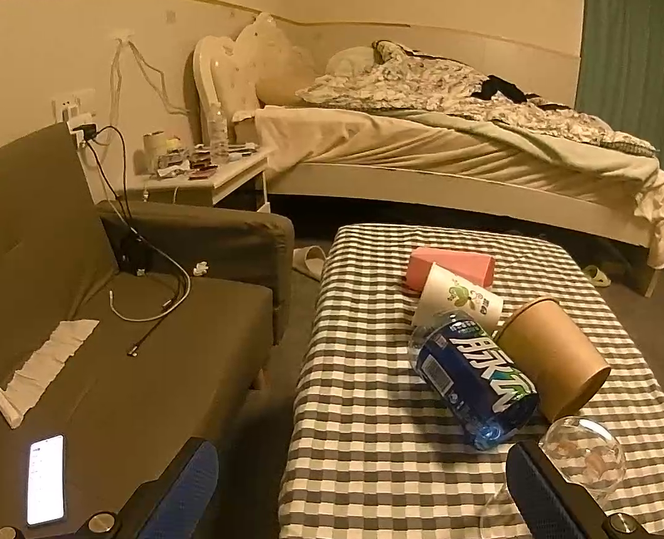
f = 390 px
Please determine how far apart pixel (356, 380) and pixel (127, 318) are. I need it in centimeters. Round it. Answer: around 64 cm
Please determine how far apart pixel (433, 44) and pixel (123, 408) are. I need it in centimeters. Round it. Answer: around 289 cm
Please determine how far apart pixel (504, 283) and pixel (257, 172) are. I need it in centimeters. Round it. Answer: around 110 cm
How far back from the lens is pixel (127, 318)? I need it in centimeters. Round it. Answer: around 77 cm
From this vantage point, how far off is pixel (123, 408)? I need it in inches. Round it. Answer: around 22 in
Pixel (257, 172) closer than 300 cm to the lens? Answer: yes
